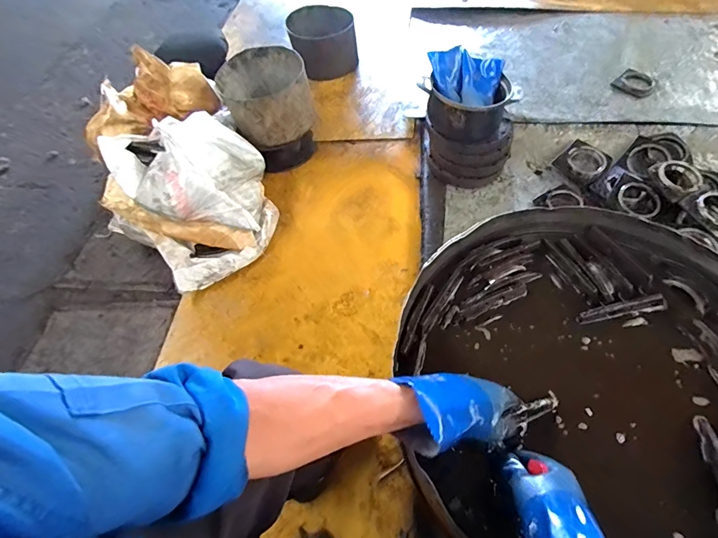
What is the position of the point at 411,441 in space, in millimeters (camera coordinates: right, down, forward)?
(61, 195, 454)

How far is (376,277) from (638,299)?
0.683 m

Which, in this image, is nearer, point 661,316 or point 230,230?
point 661,316

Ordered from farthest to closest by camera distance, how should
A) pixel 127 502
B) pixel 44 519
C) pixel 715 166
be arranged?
pixel 715 166 > pixel 127 502 > pixel 44 519

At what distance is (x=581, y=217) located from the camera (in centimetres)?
71.5

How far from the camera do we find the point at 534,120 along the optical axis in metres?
1.406

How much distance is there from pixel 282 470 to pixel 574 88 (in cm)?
171.7

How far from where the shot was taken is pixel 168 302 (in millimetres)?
1187

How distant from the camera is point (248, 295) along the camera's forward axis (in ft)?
3.851

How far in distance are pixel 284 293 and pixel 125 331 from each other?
0.421 meters

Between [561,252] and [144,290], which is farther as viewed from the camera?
[144,290]

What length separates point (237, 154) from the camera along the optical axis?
4.307ft

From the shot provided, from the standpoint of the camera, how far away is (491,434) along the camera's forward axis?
0.475 meters

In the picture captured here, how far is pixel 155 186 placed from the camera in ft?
3.845

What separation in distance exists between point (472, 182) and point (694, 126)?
810 millimetres

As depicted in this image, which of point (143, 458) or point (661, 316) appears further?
point (661, 316)

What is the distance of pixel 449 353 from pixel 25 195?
5.047 ft

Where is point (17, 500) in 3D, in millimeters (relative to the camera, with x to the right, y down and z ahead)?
(-178, 122, 233)

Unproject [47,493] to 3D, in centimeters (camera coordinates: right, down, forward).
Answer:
(-17.3, 12.6, 24.6)

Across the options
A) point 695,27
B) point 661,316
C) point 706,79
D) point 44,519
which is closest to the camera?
point 44,519

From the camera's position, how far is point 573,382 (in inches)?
23.20

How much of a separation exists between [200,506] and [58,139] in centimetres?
169.5

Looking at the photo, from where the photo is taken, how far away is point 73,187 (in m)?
1.444
